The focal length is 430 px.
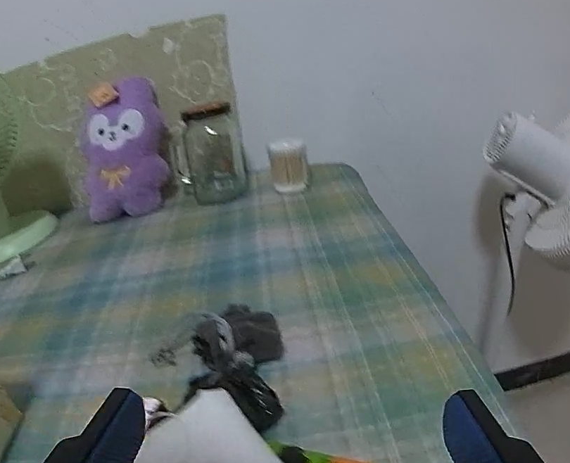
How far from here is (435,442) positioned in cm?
22.5

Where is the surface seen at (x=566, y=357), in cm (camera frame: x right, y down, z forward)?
(82.5, 34.6, 103.8)

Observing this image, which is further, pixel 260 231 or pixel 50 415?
pixel 260 231

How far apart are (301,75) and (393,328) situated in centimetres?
48.9

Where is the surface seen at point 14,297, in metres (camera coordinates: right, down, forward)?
(-0.340, 0.073, 0.464)

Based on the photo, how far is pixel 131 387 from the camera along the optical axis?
30.4 centimetres

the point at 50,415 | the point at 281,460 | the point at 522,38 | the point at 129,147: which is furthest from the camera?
the point at 522,38

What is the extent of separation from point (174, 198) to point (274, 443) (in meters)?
0.510

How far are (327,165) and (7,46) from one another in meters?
0.614

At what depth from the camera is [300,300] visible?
382mm

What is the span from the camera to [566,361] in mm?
1046

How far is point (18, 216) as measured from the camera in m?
0.691

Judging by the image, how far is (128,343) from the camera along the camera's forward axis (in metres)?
0.356

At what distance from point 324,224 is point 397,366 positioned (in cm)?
25.4

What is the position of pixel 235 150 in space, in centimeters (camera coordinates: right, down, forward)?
(-7.2, -11.8, 62.4)

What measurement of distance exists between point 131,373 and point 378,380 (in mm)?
193

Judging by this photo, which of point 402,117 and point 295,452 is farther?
point 402,117

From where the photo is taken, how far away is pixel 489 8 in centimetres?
64.4

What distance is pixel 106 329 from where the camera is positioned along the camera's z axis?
0.378 m

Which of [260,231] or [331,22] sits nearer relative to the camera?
[260,231]

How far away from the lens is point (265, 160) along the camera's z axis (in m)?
0.734

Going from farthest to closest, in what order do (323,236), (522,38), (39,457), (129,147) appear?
(522,38), (129,147), (323,236), (39,457)

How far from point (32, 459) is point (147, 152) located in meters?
0.480
